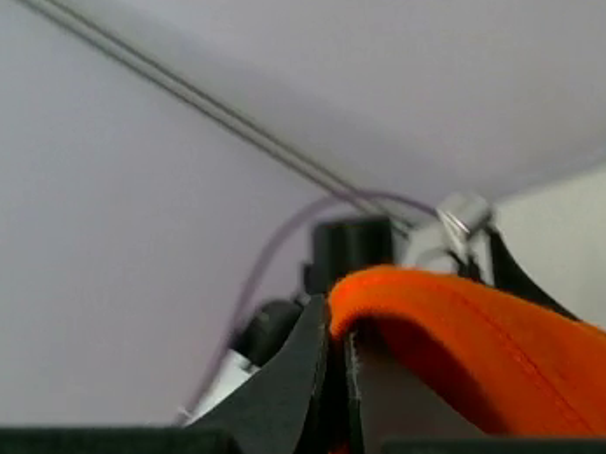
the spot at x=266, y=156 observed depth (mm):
1088
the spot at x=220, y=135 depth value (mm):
1054
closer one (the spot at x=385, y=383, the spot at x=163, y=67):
spot at x=385, y=383
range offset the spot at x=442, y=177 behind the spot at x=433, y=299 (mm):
894
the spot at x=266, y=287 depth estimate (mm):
1039
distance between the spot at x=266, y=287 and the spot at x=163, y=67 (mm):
356
